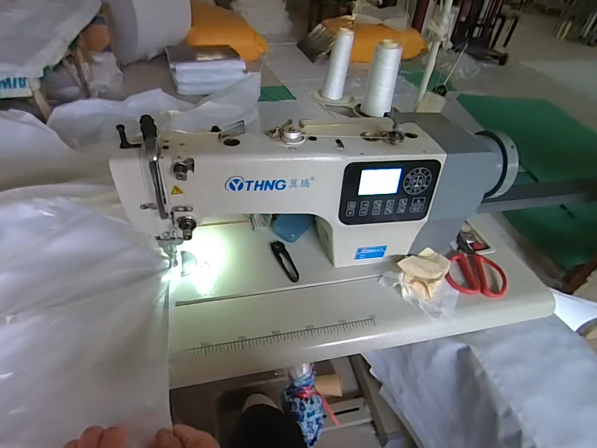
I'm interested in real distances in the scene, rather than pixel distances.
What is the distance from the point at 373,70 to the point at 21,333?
833mm

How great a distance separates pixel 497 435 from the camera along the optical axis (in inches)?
27.15

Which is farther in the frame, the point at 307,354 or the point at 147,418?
the point at 307,354

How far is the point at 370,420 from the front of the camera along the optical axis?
113.4 centimetres

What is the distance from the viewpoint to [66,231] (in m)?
0.58

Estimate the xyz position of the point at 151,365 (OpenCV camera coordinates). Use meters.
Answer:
(-0.192, 0.184, 0.457)

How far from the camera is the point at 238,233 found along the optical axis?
0.68m

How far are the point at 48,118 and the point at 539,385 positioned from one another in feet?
7.99

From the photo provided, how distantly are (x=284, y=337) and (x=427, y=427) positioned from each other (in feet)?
1.91

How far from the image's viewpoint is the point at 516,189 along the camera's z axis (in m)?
2.22

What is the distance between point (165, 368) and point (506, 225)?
2.08 metres

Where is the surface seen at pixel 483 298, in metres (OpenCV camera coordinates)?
(0.315, 0.127, 0.601)

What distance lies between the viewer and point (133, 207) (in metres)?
0.47

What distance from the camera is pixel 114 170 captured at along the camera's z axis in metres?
0.43

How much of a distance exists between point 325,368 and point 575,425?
2.579ft

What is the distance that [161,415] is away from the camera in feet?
1.38

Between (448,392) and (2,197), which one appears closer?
(2,197)

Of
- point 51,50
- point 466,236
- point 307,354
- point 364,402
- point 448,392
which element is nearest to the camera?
point 307,354

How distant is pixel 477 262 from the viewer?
2.168ft

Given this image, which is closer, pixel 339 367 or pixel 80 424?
pixel 80 424

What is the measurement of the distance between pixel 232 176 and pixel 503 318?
0.51m

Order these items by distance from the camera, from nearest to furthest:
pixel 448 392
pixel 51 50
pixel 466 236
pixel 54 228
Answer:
pixel 54 228
pixel 466 236
pixel 448 392
pixel 51 50

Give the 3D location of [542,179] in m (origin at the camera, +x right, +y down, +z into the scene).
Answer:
(1.404, -0.256, 2.024)
